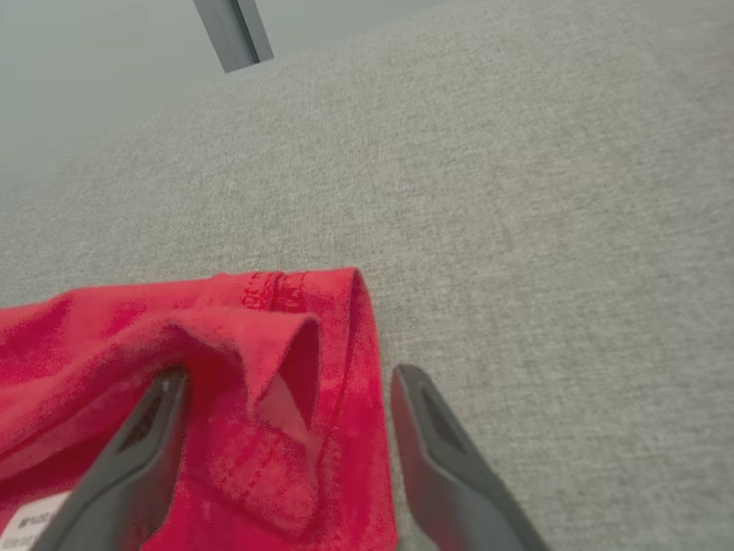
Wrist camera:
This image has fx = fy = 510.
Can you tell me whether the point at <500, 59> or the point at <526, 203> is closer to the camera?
the point at <526, 203>
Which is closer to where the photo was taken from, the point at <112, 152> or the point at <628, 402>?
the point at <628, 402>
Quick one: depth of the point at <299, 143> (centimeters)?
21.6 centimetres
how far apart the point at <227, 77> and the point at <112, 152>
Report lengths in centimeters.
9.0 centimetres
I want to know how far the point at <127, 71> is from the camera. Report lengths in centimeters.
63.0 centimetres
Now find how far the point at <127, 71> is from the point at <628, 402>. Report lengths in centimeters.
68.9 centimetres
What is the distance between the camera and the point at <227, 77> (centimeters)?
31.5 centimetres
